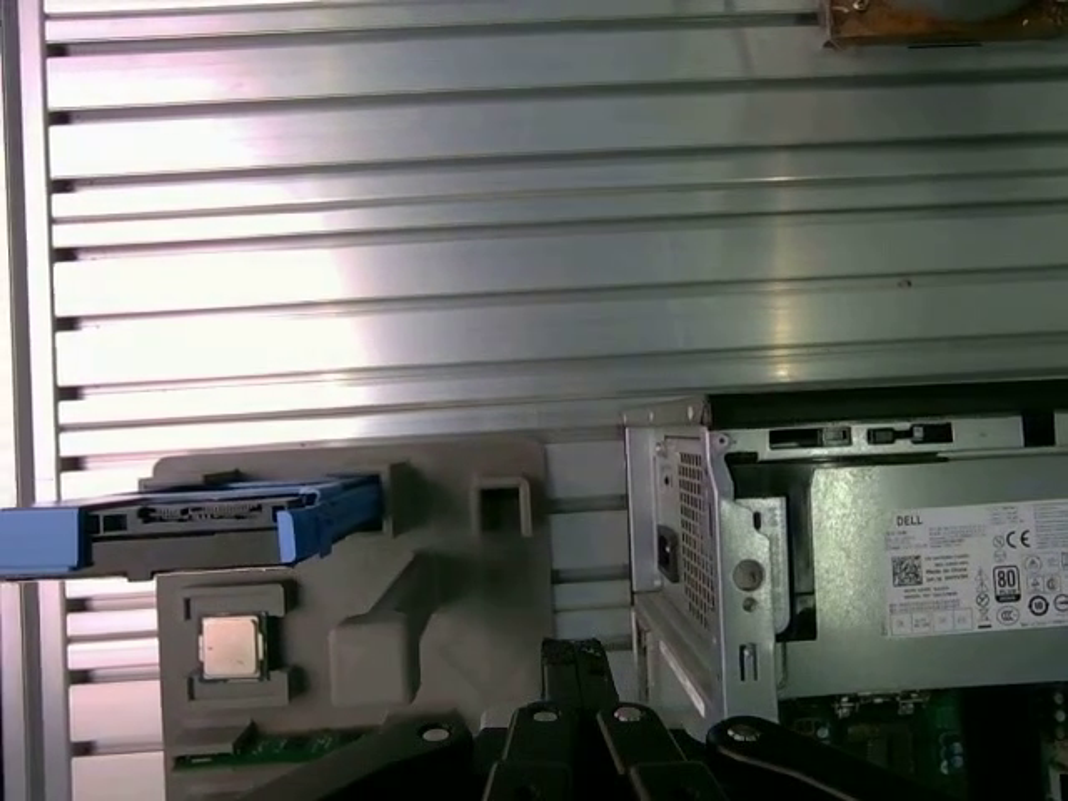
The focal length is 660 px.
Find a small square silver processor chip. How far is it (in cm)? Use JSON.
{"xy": [231, 643], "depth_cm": 34.8}
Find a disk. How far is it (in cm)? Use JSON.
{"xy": [199, 518], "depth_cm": 22.1}
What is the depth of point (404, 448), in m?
0.37
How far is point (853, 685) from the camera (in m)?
0.22
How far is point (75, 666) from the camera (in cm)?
36.6
